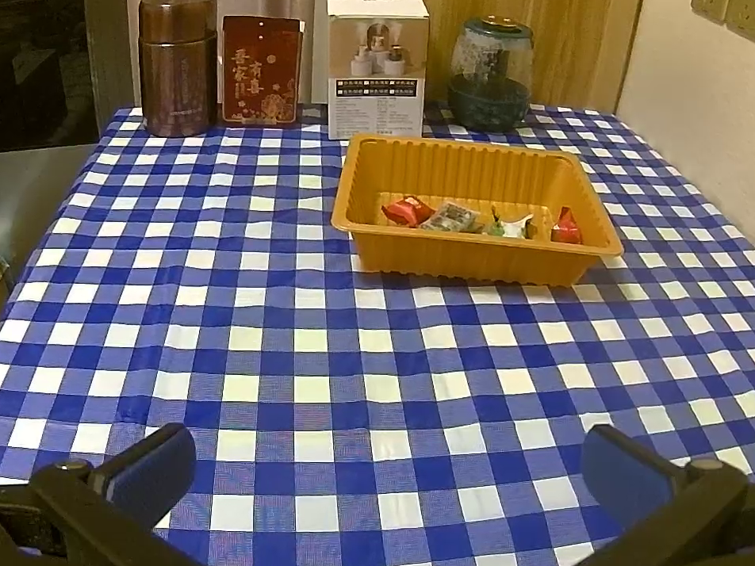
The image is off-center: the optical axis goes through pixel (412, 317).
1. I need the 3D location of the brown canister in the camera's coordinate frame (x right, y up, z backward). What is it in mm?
[-281, 344, -690]
